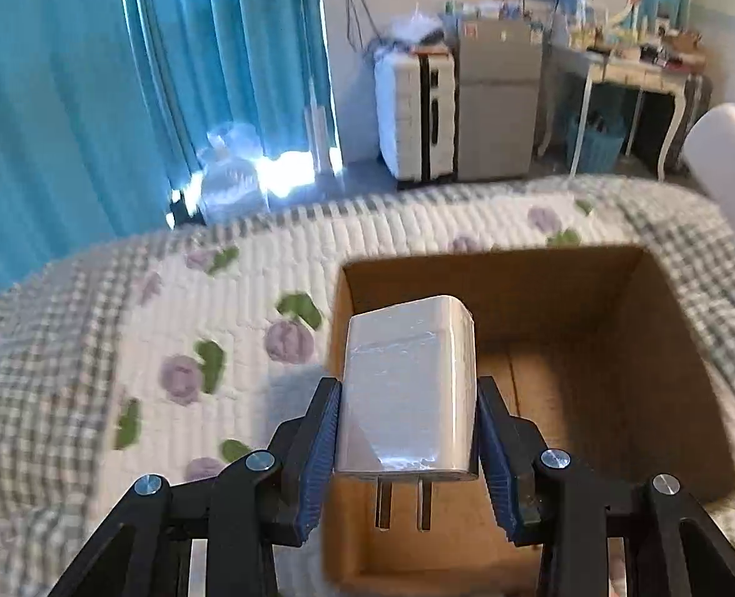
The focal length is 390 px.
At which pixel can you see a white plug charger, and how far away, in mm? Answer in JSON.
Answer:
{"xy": [408, 394], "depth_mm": 98}

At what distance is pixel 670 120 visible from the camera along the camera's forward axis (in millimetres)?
1491

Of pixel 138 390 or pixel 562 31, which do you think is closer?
pixel 138 390

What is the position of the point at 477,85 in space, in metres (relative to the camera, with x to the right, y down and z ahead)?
(0.458, -0.921, 1.432)

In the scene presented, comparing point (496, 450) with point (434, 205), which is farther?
point (434, 205)

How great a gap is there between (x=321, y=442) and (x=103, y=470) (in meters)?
0.268

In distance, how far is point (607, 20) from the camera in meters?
1.332

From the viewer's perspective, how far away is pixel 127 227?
135.8 cm

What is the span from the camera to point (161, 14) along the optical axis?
4.309 feet

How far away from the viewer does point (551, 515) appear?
0.062m

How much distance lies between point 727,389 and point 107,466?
0.548 metres

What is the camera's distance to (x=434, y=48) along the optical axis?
132.0 cm

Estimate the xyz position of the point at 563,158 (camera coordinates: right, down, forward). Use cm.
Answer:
(110.9, -80.5, 188.9)

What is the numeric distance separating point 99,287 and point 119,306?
0.160 ft

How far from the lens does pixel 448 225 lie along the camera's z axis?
399 mm

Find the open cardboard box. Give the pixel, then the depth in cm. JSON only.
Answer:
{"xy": [701, 356], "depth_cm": 16.5}

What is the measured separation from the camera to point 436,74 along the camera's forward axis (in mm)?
1360

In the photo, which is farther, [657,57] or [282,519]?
[657,57]

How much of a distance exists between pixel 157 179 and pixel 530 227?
1.880 meters
